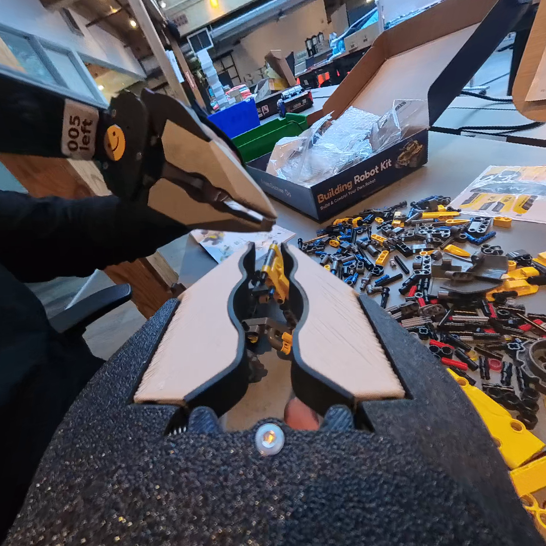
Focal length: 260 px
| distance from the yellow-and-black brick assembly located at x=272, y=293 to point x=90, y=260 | 0.359m. |
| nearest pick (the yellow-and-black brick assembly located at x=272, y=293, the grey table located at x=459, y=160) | The yellow-and-black brick assembly. |
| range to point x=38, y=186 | 0.873m. |
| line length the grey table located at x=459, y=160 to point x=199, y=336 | 0.515m. |
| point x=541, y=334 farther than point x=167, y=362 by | 0.114m. |
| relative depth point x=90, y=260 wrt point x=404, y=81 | -0.122m. |
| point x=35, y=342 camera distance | 0.300m. |
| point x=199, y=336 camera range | 0.079m. |
